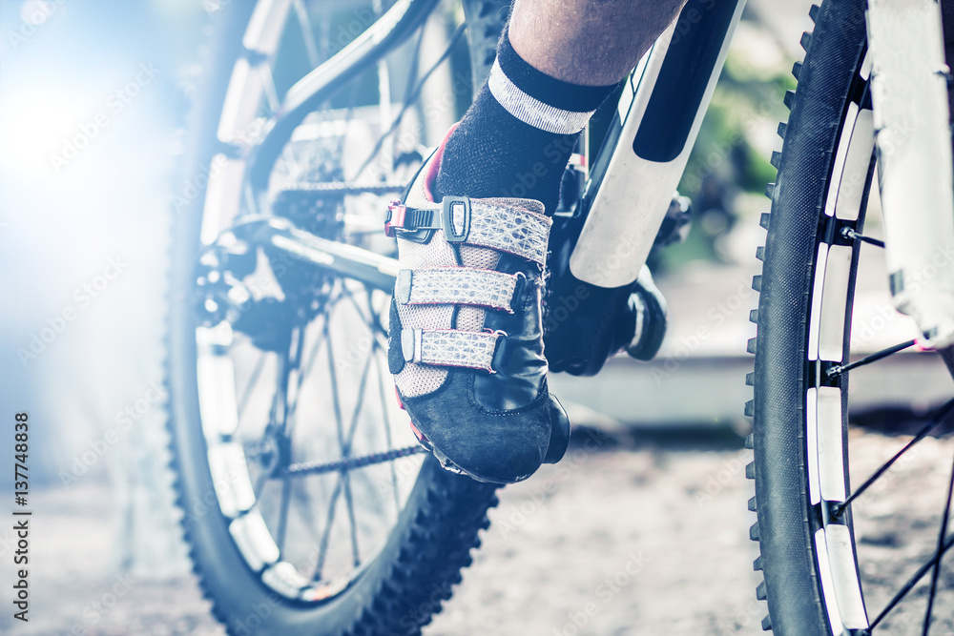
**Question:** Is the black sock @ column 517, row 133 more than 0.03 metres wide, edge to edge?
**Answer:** yes

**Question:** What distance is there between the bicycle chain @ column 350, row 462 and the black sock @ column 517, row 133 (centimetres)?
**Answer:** 36 centimetres

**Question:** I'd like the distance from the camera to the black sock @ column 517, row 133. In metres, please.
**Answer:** 0.66 metres

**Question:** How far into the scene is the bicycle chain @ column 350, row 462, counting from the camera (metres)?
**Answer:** 0.88 metres

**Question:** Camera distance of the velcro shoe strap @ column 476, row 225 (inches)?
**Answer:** 26 inches

